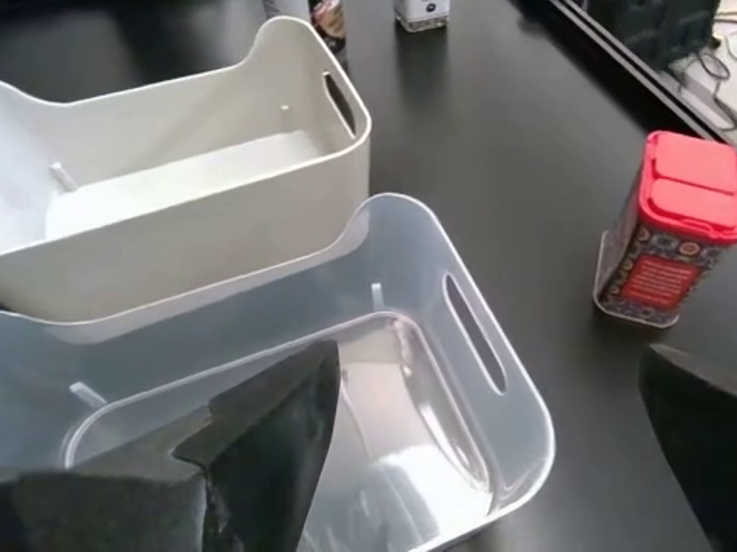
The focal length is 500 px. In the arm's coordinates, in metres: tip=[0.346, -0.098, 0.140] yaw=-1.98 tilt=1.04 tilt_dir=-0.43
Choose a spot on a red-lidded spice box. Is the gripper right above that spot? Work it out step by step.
Red-lidded spice box: pixel (671, 228)
Where the gripper would land: (459, 521)
Error right in the picture ~ 0.091 m
Error up in the picture ~ 0.102 m
Picture right, in the arm's axes = (cos(yaw), sin(yaw)) = (cos(-1.98), sin(-1.98)) = (-0.398, -0.917)
Picture up, in the arm's axes = (-sin(yaw), cos(yaw)) = (0.917, -0.398)
Move = error right * picture right + error up * picture up = 0.091 * (-0.398, -0.917) + 0.102 * (0.917, -0.398) = (0.057, -0.124) m
New position = tip + move = (0.346, -0.098) + (0.057, -0.124) = (0.403, -0.222) m
Distance to move = sqrt(0.057**2 + (-0.124)**2) = 0.136 m
Lined up (within 0.02 m)? 0.136 >= 0.02, so no
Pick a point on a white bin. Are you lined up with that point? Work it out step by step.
White bin: pixel (178, 167)
Where the gripper would land: (459, 521)
Error right in the picture ~ -0.189 m
Error up in the picture ~ 0.215 m
Picture right, in the arm's axes = (cos(yaw), sin(yaw)) = (cos(-1.98), sin(-1.98)) = (-0.398, -0.917)
Picture up, in the arm's axes = (-sin(yaw), cos(yaw)) = (0.917, -0.398)
Move = error right * picture right + error up * picture up = -0.189 * (-0.398, -0.917) + 0.215 * (0.917, -0.398) = (0.272, 0.088) m
New position = tip + move = (0.346, -0.098) + (0.272, 0.088) = (0.618, -0.010) m
Distance to move = sqrt(0.272**2 + 0.088**2) = 0.286 m
Lined up (within 0.02 m)? 0.286 >= 0.02, so no
